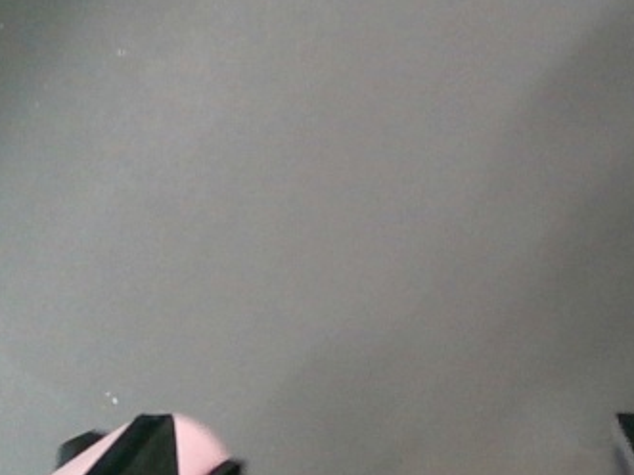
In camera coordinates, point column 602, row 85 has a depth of 23.0 inches.
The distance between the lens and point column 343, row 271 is 28.4 inches.
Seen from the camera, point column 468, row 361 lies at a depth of 29.1 inches.
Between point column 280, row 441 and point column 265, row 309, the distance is 6.7 inches.
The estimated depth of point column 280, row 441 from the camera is 33.1 inches.
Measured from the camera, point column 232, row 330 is 30.8 inches away.
